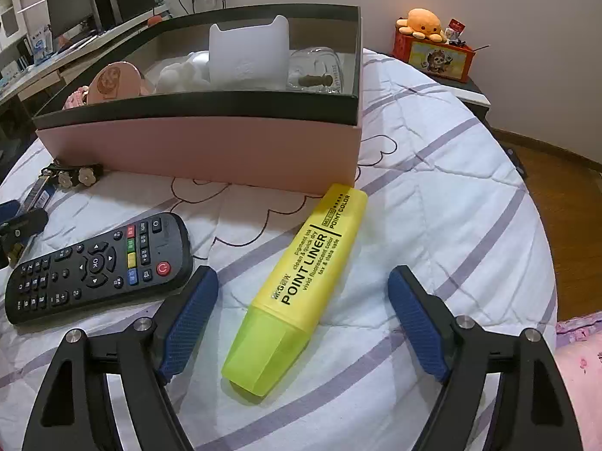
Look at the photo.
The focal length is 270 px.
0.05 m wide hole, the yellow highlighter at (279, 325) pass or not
yes
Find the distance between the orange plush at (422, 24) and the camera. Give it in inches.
30.6 in
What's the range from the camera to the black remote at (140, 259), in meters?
0.110 m
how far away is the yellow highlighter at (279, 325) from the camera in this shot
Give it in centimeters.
8.6 cm
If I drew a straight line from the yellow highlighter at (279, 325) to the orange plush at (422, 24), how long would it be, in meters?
1.111 m
